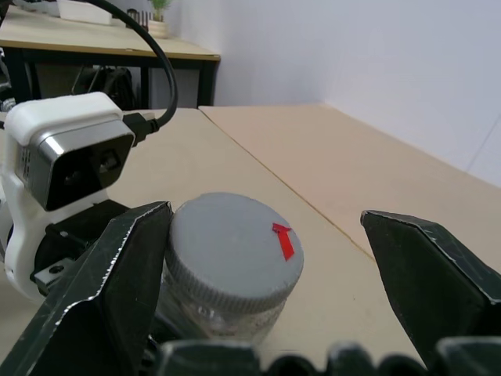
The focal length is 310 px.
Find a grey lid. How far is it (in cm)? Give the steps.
Pixel: (225, 258)
Endpoints: (171, 237), (301, 270)
Span in pixels = sqrt((301 - 171)^2 + (270 - 237)^2) = 134 px
Physical span ≈ 4.0 cm
Distance from the camera = focal length * physical span / span in pixels = 310 * 4.0 / 134 = 9.3 cm
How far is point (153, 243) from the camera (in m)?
0.09
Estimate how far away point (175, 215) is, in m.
0.10
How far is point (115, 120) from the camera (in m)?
0.14
